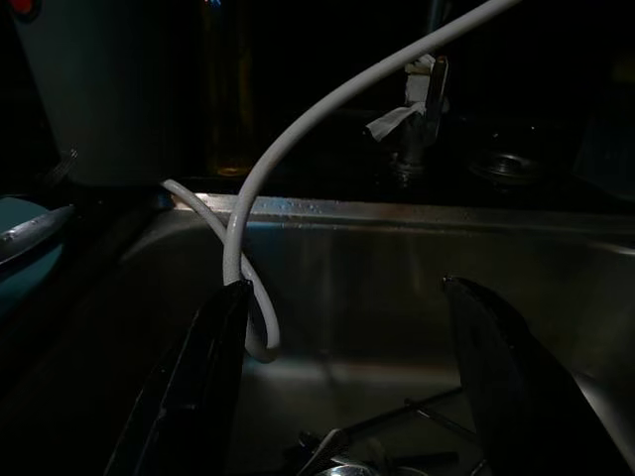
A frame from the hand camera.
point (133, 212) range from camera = 368 mm
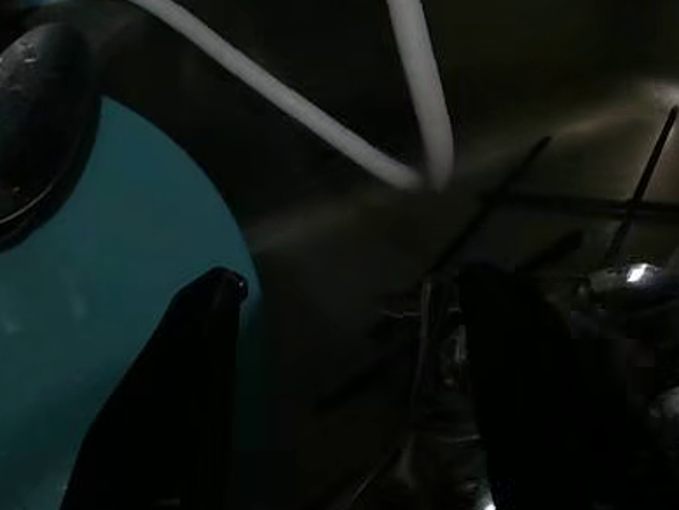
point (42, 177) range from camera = 173 mm
